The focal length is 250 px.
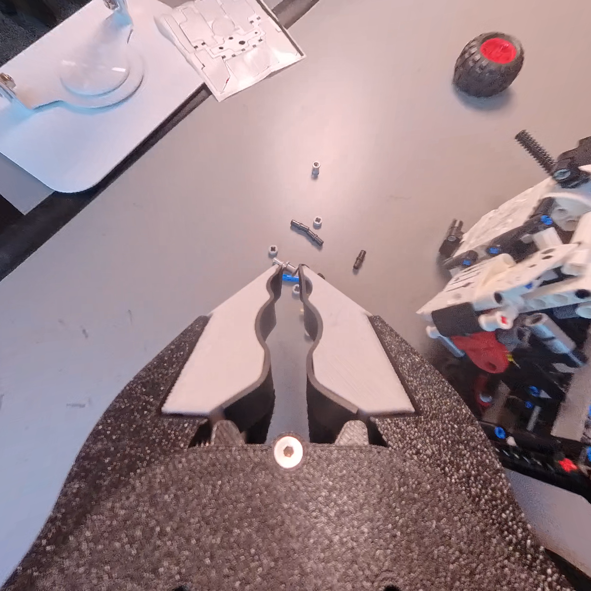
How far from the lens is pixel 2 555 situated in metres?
0.149

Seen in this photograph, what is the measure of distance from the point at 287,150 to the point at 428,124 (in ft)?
0.461

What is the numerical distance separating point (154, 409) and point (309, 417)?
12.9cm

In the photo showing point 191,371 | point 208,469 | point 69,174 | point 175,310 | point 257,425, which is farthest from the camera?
point 69,174

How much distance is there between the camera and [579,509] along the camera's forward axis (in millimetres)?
162

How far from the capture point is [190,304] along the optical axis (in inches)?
7.51

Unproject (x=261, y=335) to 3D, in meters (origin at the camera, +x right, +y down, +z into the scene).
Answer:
(-0.012, 0.014, 0.090)

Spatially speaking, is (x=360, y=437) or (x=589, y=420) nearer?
(x=360, y=437)

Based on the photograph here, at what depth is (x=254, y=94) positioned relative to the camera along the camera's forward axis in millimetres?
243

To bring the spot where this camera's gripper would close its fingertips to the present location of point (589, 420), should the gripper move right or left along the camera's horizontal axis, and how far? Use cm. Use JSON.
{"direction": "right", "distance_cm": 11.3}

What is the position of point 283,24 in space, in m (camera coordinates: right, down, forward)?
(-0.013, -0.294, 0.268)

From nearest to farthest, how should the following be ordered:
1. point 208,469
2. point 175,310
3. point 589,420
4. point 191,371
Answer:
point 208,469 < point 191,371 < point 589,420 < point 175,310

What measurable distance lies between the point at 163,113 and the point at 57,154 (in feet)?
0.322

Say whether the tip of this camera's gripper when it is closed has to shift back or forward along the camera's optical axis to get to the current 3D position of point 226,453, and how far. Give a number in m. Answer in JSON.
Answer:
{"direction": "back", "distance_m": 0.101}

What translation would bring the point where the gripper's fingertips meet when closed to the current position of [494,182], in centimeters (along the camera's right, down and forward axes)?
(18.0, -8.8, 7.2)

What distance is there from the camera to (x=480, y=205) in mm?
219

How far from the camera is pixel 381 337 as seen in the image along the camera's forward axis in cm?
8.7

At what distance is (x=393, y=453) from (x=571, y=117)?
1.245 ft

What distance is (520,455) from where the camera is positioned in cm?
10.6

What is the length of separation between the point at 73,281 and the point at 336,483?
23.6 cm

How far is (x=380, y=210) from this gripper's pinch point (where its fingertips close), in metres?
0.114

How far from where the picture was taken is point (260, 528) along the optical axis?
0.042 meters

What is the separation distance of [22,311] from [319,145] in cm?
27.6

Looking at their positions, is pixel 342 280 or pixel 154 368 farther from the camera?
pixel 342 280

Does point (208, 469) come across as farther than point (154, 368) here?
No

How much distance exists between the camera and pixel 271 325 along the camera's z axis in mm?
107

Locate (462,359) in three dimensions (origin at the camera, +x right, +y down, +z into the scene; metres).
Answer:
(0.114, 0.044, 0.169)
